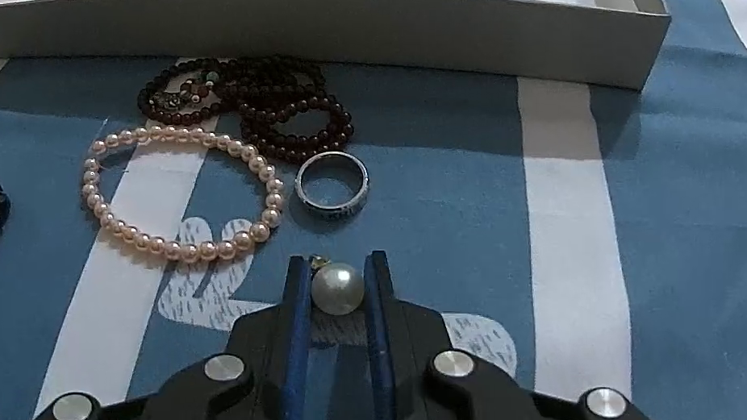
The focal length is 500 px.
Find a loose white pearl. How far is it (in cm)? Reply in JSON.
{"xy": [336, 289], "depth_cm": 11.7}
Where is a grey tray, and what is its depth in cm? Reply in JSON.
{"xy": [299, 30], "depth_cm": 16.7}
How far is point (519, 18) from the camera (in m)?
0.15
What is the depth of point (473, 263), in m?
0.13
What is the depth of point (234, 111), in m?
0.17
